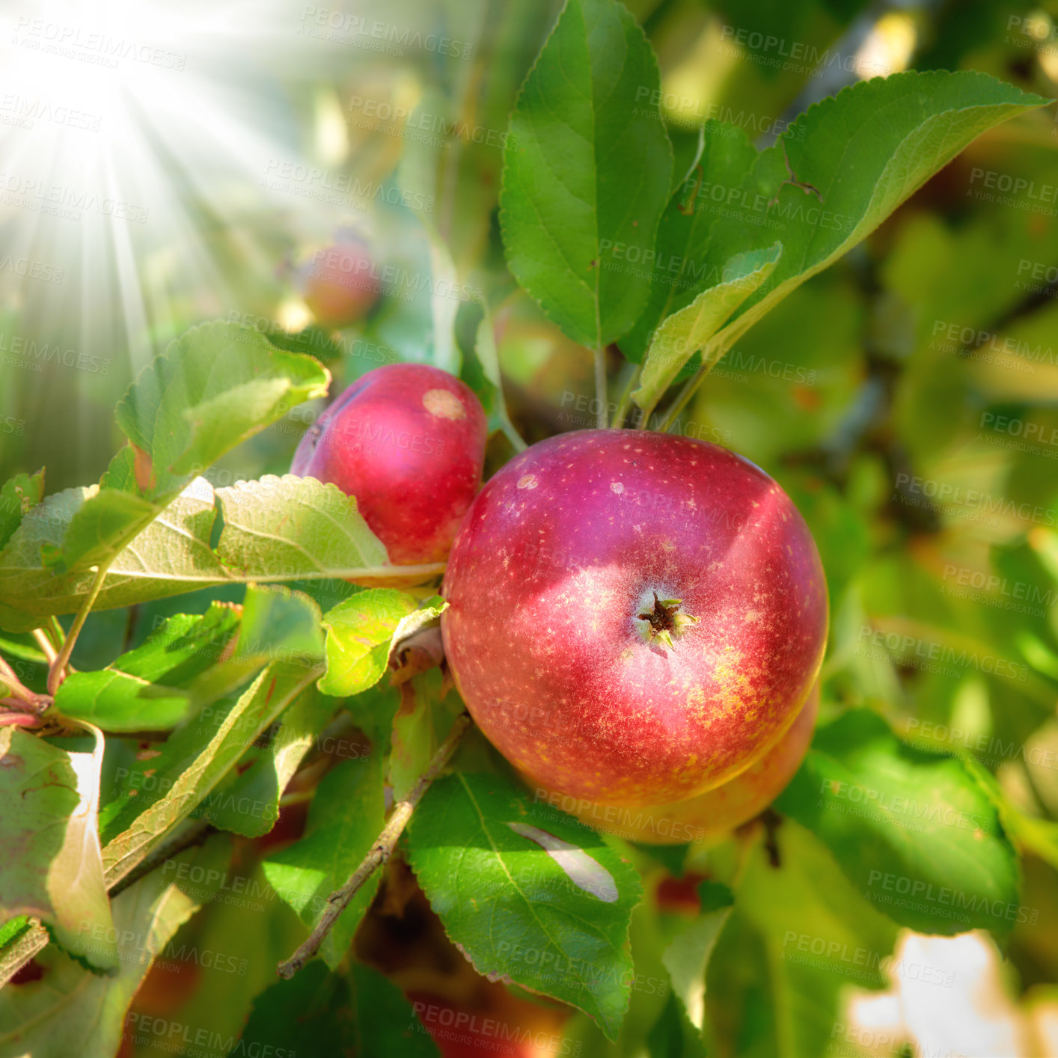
> What depth does the camera see the large red apple located at [631, 613] at, in cm?
around 21.4 cm
> The smaller red apple located at [402, 455] and the apple calyx: which of them is farther from the lens?
the smaller red apple
> How far away does the point at [413, 730] sit from the point where this was shot, in cm?
around 25.1 cm
> Say the depth of the green leaf located at [851, 171]. Use cm.
around 23.6 cm
> Find the real distance, not the image one, between the smaller red apple located at [402, 455] and the apple calyx located at [664, 621]. Use cm.
around 7.2 cm
> Could you estimate how far the point at [694, 204] is from the camera, in cm?
around 25.3 cm
> please estimate depth for the point at [462, 849]
Use cm.
around 23.7 cm
> How far from the camera would you say the point at [443, 533] is, in cm?
around 25.9 cm
